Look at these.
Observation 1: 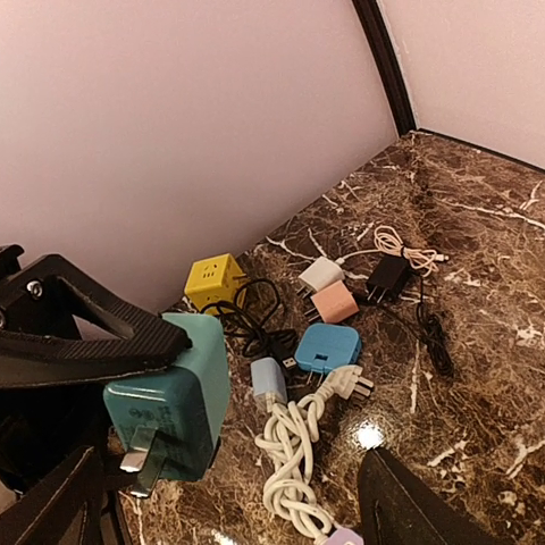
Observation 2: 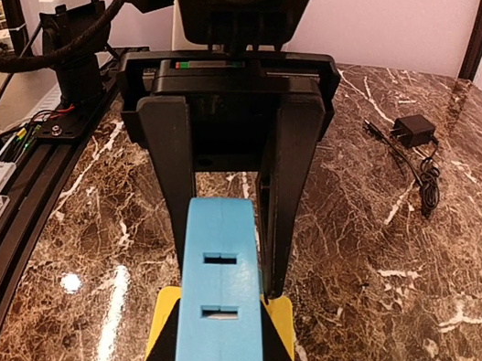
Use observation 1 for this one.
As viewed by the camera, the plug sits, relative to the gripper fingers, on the right.
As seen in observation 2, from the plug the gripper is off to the left.
